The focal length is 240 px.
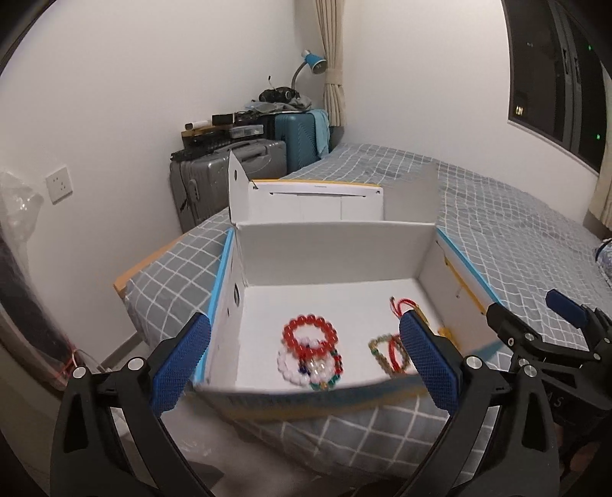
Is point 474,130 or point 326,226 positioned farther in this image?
point 474,130

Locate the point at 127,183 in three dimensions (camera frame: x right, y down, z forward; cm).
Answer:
(-62.0, -23.7, 62.7)

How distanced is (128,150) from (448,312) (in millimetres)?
984

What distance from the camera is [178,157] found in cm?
69.7

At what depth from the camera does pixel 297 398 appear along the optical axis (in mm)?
160

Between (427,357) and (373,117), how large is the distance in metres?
1.38

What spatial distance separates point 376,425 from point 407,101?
4.495 ft

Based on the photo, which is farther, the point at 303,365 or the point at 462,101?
the point at 462,101

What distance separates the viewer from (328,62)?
0.95 meters

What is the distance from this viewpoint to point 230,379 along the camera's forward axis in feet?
0.75

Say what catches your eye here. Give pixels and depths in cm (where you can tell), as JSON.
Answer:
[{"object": "red bead bracelet", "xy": [309, 333]}, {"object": "brown bead bracelet", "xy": [382, 353]}, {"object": "wall socket", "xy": [59, 183]}, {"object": "dark window", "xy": [554, 76]}, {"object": "blue desk lamp", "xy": [313, 63], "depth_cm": 97.0}, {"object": "red cord bracelet", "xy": [403, 306]}]

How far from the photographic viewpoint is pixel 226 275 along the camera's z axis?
0.828 feet

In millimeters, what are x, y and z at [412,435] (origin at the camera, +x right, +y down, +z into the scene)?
(129, 220, 195)

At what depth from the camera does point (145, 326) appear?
34.3 cm

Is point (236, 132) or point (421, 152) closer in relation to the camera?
point (236, 132)

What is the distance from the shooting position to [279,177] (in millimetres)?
968

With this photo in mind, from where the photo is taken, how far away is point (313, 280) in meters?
0.40

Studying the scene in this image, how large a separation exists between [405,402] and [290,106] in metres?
1.18
